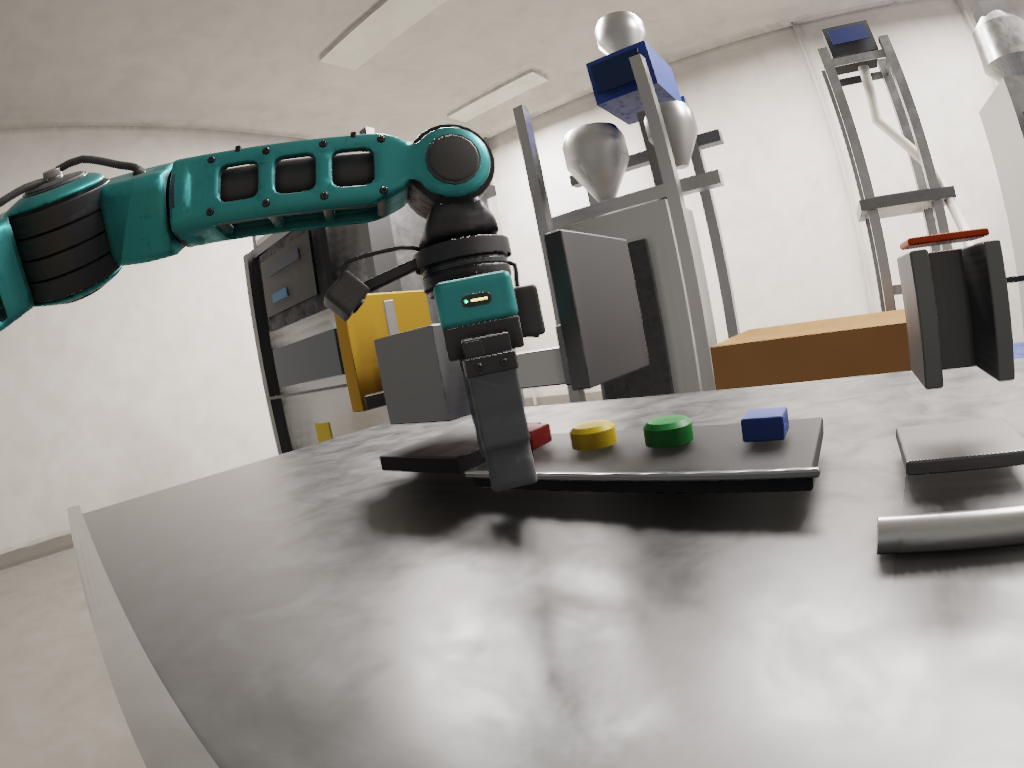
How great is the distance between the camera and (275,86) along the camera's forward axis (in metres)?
4.29

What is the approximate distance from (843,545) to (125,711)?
0.35 meters

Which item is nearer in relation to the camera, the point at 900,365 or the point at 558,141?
the point at 900,365

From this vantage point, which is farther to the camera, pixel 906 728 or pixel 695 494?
pixel 695 494

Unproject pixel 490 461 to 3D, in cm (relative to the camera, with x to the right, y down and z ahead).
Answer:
(-1.3, 4.8, 30.8)

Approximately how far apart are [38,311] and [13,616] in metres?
2.85

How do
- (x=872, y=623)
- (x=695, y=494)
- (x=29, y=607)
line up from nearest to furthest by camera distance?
(x=872, y=623), (x=695, y=494), (x=29, y=607)

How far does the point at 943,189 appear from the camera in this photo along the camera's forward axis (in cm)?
183.5

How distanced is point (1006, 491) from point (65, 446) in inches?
215.71

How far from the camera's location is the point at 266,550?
384 millimetres

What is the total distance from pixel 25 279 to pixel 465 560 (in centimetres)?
36.4

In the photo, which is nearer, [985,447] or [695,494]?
[985,447]

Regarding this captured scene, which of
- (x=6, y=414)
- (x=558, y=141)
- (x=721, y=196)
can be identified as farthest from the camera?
(x=558, y=141)

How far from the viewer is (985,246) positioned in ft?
0.65

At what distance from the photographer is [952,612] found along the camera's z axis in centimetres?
13.4

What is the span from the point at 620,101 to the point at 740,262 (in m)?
3.67

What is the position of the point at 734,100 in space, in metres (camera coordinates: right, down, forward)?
(2.637, -3.360, 4.950)

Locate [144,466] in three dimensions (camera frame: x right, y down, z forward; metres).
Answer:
(-3.603, 0.809, 4.011)

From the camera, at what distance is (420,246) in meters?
0.34

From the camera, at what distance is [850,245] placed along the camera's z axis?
454.7cm

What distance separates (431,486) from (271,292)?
2.45 meters

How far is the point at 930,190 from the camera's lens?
1884mm

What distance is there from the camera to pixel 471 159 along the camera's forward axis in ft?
1.04
